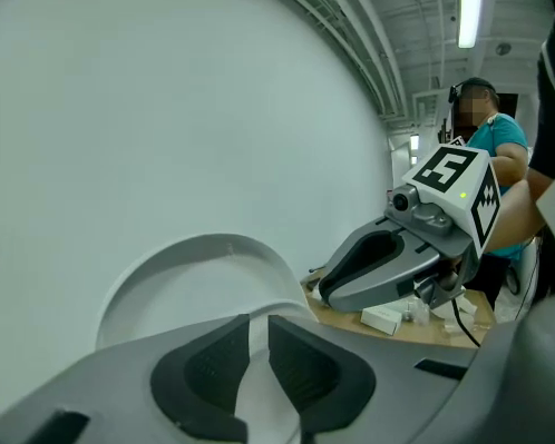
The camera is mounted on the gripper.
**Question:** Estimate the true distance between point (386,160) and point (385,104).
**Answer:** Roughly 97.9 centimeters

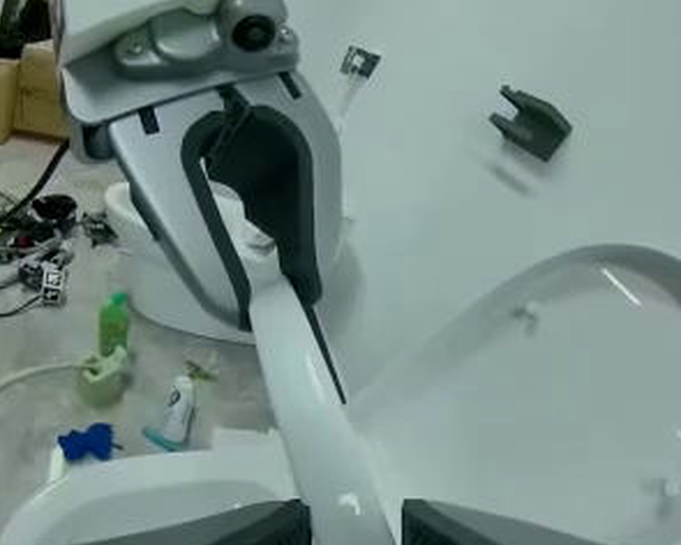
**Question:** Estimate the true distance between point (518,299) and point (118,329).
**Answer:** Roughly 101.6 centimeters

